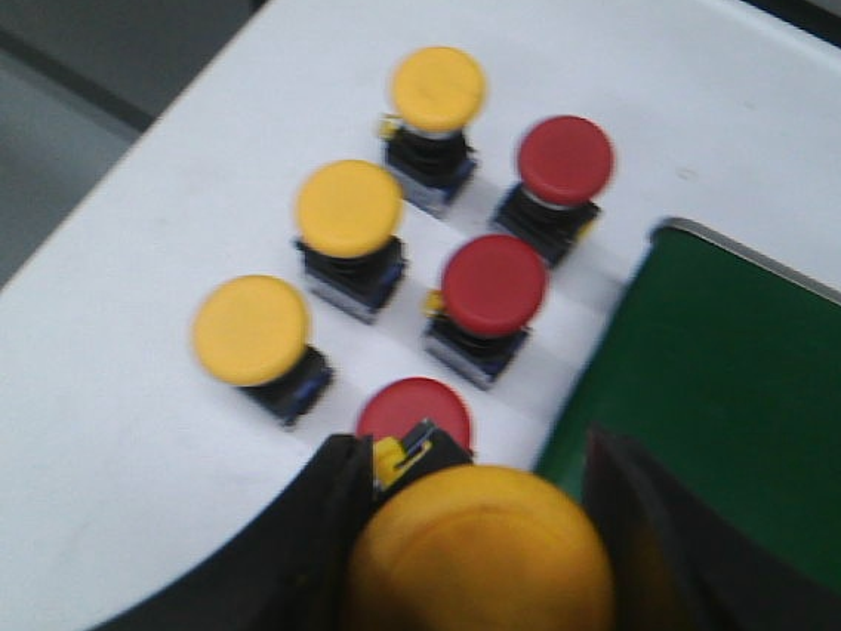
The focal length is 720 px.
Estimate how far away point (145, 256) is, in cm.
32.6
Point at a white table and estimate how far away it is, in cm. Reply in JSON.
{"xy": [120, 424], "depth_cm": 30.0}
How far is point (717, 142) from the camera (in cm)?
37.0
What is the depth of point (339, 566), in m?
0.100
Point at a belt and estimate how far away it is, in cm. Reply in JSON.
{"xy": [770, 424], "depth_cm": 24.8}
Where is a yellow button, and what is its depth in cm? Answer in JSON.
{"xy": [477, 579], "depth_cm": 9.9}
